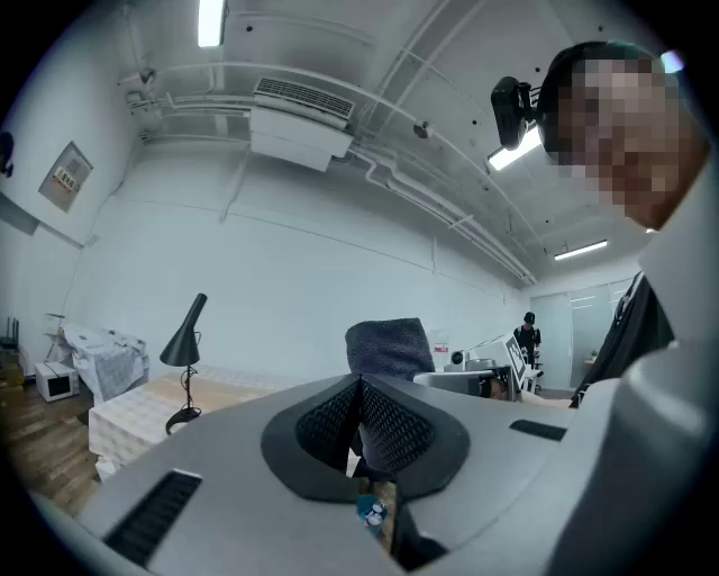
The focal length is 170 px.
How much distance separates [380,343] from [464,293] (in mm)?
2916

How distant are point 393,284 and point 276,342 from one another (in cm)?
138.0

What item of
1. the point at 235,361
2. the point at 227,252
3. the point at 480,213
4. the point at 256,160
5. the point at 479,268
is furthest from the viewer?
the point at 479,268

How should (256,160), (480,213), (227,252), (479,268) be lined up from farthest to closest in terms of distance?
(479,268)
(480,213)
(256,160)
(227,252)

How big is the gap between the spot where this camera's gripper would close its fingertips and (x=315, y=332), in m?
1.500

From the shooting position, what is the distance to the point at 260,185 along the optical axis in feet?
5.037

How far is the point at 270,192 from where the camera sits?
157.0 centimetres

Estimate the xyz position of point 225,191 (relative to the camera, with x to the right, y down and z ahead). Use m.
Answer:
(-1.392, -1.021, 1.359)

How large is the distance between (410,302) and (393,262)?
523 millimetres

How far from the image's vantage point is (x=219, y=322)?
3.919 ft

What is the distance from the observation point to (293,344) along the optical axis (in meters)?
1.414

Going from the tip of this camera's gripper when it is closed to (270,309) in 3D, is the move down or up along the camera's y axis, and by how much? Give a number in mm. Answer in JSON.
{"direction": "down", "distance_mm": 127}

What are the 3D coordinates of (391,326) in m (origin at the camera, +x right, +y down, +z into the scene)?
(0.033, 0.037, 0.165)

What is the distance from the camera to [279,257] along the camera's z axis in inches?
59.18

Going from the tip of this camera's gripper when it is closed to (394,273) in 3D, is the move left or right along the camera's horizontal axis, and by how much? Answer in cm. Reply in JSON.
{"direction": "right", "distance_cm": 42.5}

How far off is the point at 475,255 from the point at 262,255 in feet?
11.459

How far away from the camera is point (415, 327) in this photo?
0.567 ft

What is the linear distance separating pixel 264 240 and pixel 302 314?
0.802 meters

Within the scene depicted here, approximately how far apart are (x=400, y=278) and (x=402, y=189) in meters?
1.033

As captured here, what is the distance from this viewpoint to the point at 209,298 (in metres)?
1.190

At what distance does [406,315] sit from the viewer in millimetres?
1956

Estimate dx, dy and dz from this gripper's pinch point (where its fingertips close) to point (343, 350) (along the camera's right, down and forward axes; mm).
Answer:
(-157, 537, 1473)

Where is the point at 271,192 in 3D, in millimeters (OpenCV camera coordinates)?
(-942, -1043, 1574)

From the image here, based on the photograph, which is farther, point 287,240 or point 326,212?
point 326,212

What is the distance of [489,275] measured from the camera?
3.016m

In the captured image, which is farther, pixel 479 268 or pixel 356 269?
pixel 479 268
